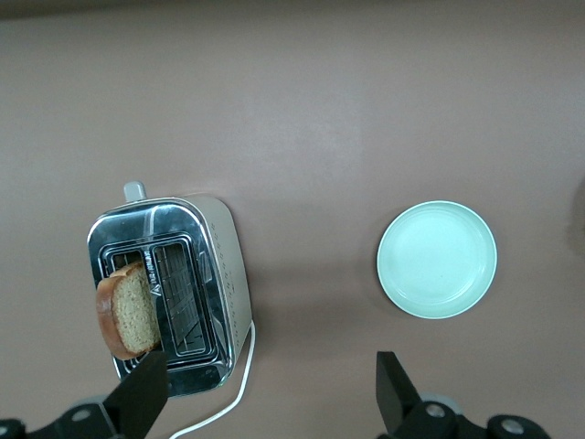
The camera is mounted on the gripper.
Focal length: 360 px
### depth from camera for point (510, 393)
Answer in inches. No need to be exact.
Estimated at 25 inches.

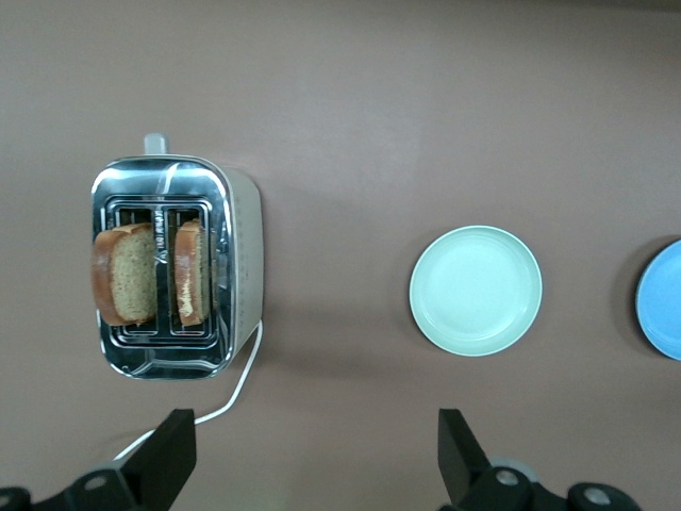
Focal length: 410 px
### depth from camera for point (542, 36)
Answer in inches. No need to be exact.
Estimated at 23 inches.

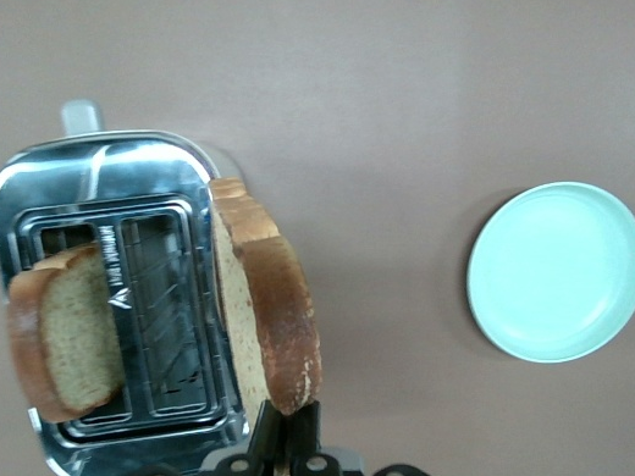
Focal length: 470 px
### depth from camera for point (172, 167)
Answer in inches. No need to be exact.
Estimated at 12 inches.

